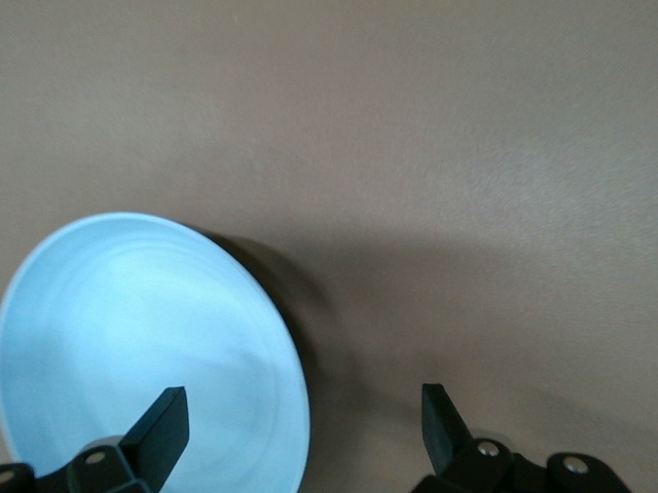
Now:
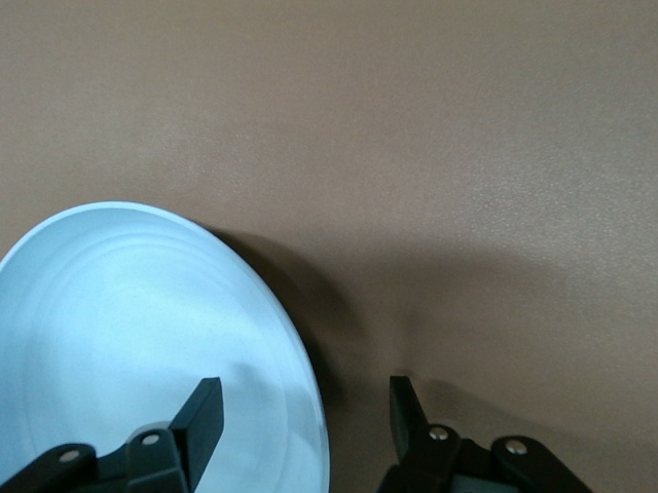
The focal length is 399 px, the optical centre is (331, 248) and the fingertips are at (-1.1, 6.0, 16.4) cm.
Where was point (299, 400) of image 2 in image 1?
[285, 374]
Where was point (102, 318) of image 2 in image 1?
[112, 310]
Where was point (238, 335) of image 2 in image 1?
[232, 322]
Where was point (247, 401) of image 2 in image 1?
[240, 377]
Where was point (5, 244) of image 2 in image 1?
[20, 251]
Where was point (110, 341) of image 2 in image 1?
[120, 329]
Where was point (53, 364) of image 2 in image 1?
[69, 349]
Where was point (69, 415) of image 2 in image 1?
[84, 392]
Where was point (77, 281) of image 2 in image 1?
[90, 279]
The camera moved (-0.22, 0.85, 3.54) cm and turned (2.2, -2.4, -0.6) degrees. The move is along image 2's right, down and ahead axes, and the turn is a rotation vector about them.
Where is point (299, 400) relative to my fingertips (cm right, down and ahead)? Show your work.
Match in image 1: (285, 374)
Lens distortion: small
Corrected for the turn = (285, 374) rotated by (-2.2, 2.4, 0.6) degrees = (300, 390)
Parallax in y = 390 - 400 = -10 px
Pixels from centre = 390 - 248 = 142 px
Depth = (focal length * move down - pixels from centre * move ahead) / parallax = (399 * 0.85 - 142 * 3.54) / (-10) = (339.15 - 502.68) / (-10) = -163.53 / (-10) = 16.4 cm
Right of the camera = (x - centre x) * depth / focal length = (299 - 331) * 16.4 / 399 = -1.3 cm
Down from the camera = (y - centre y) * depth / focal length = (400 - 248) * 16.4 / 399 = 6.2 cm
From the fingertips = (right, down, depth) - fingertips = (-1.3, 6.2, 16.4) - (-1.1, 6.0, 16.4) = (-0.2, 0.2, 0.0) cm
Between the fingers? yes
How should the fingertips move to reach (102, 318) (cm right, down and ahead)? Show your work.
Match in image 1: (112, 310)
Lens distortion: small
Corrected for the turn = (112, 310) rotated by (-2.2, 2.4, 0.6) degrees = (131, 322)
Parallax in x = 131 - 102 = 29 px
Pixels from centre = 131 - 331 = -200 px
Depth = (focal length * move right - pixels from centre * move ahead) / parallax = (399 * (-0.22) - (-200) * 3.54) / 29 = (-87.78 - (-708)) / 29 = 620.22 / 29 = 21.4 cm
Right of the camera = (x - centre x) * depth / focal length = (102 - 331) * 21.4 / 399 = -12.3 cm
Down from the camera = (y - centre y) * depth / focal length = (318 - 248) * 21.4 / 399 = 3.8 cm
From the fingertips = (right, down, depth) - fingertips = (-12.3, 3.8, 21.4) - (-1.1, 6.0, 16.4) = (-11.2, -2.2, 5.0) cm
Between the fingers? no
